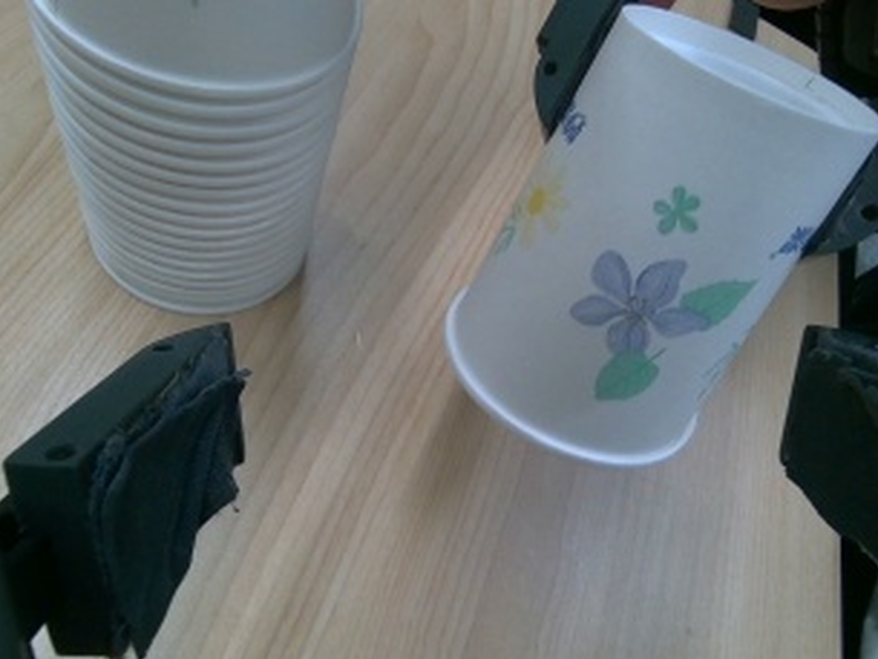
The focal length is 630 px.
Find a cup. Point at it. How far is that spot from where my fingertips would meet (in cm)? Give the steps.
Where the fingertips would meet: pixel (502, 387), depth ≈ 11.4 cm
Cup: pixel (709, 148), depth ≈ 10.5 cm
Ahead = object depth − fingertip depth = 10.5 − 11.4 = -0.9 cm
Right of the fingertips ≈ 3.4 cm
Down from the fingertips ≈ -4.1 cm
Distance = √(ahead² + right² + down²) = √((-0.9)² + 3.4² + (-4.1)²) = 5.4 cm
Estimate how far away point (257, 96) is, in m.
0.134
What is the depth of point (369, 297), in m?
0.229
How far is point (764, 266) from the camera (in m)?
0.117
